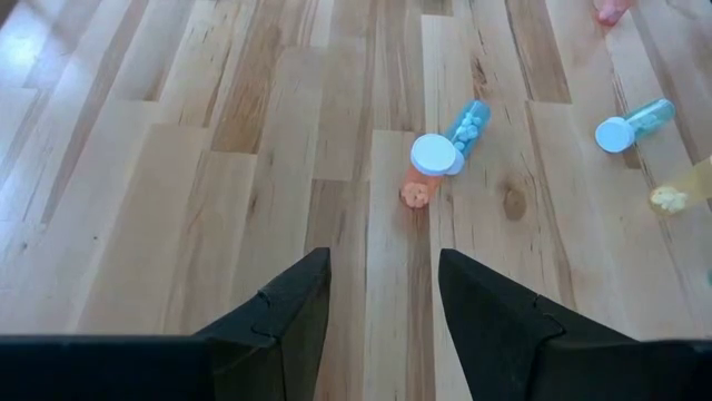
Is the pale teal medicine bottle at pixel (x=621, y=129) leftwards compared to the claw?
No.

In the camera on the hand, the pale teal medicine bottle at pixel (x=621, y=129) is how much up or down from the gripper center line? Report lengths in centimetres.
up by 1.5

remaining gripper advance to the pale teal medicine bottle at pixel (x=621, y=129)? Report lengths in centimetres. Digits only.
18.5

